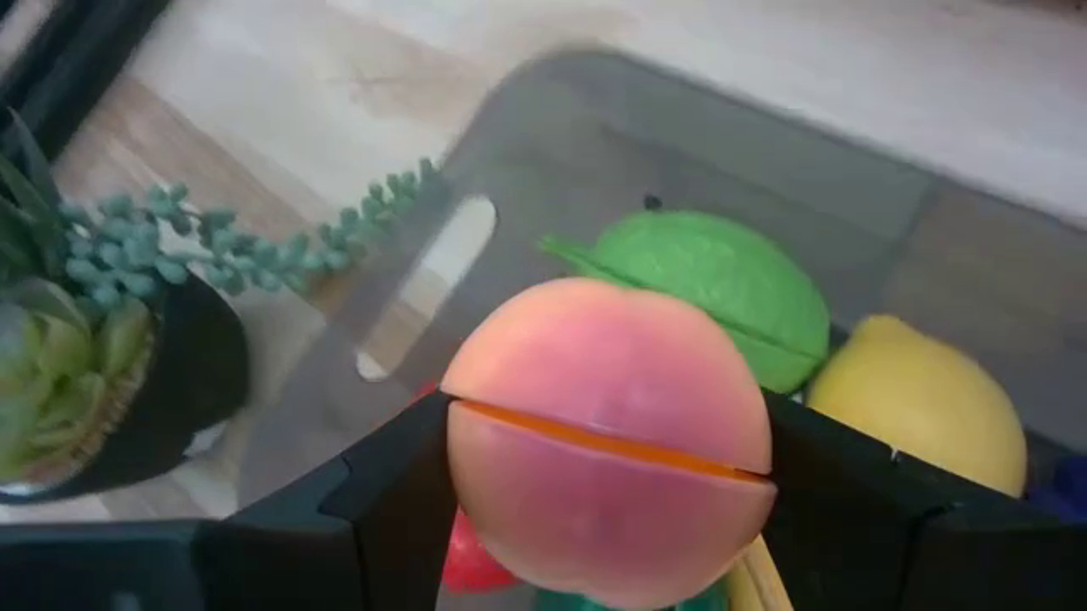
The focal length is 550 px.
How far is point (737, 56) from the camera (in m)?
0.204
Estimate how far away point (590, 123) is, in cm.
21.8
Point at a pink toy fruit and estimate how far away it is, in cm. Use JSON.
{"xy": [608, 423], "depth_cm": 7.7}
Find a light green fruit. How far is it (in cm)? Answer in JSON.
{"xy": [688, 255], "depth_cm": 13.9}
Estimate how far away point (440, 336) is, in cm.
21.5
